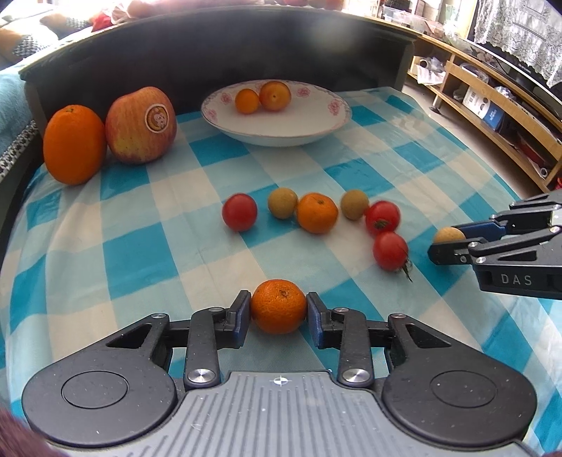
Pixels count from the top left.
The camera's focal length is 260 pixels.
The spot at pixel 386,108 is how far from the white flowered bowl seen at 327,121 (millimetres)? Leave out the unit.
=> 152
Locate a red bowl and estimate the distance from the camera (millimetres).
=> Red bowl not found
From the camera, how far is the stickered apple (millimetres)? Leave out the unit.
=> 203
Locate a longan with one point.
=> 449,235
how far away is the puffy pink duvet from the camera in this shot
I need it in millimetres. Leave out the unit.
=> Not in frame
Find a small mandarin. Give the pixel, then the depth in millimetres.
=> 278,307, 136 millimetres
